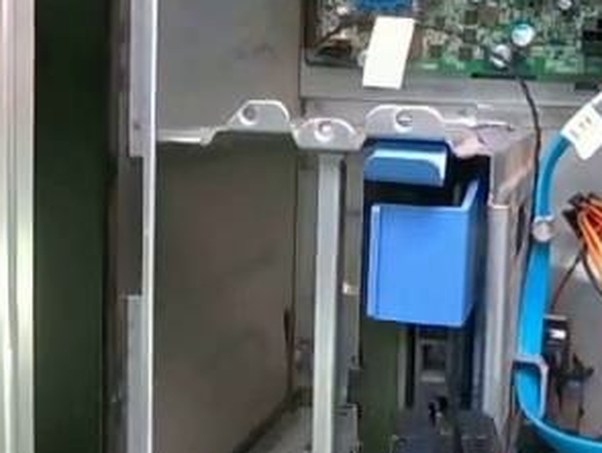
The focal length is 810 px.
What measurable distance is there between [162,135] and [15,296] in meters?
0.255

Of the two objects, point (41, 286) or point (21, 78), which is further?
point (21, 78)

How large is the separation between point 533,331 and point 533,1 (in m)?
0.125

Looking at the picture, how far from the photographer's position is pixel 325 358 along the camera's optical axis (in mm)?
193

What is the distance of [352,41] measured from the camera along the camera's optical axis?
1.031ft

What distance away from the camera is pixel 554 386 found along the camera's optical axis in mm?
296

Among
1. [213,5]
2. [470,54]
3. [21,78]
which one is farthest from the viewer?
[21,78]

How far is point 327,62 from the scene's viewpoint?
32.2 cm

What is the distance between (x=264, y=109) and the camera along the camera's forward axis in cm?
18.2

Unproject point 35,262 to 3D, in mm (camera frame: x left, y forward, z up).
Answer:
(59, 192, -7)

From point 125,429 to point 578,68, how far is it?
0.200m

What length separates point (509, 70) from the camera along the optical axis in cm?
29.7

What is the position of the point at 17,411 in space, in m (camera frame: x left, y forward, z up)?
(0.138, 0.427, -0.089)

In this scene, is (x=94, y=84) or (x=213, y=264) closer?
(x=94, y=84)

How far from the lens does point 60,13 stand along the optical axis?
18.0 centimetres

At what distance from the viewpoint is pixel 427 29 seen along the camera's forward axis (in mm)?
304

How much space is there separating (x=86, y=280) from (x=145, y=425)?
0.037 m

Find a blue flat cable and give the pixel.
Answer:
[535,298]
